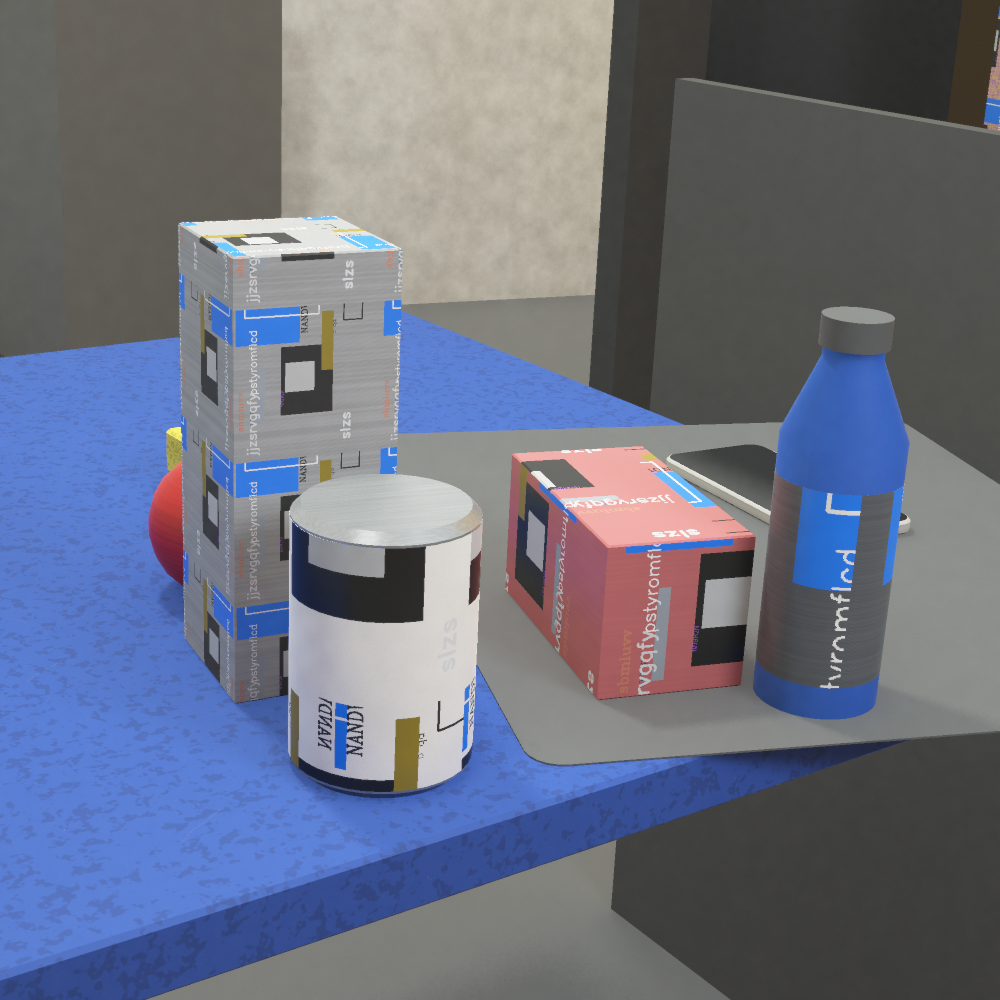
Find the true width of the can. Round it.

Roughly 7 centimetres.

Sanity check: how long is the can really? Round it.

Probably 13 centimetres.

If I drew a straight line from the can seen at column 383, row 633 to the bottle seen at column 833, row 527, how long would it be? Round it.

Somewhere around 20 centimetres.

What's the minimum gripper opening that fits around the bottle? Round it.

I'd estimate 5 centimetres.

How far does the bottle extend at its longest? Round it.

I'd say 18 centimetres.

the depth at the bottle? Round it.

73 centimetres or so.

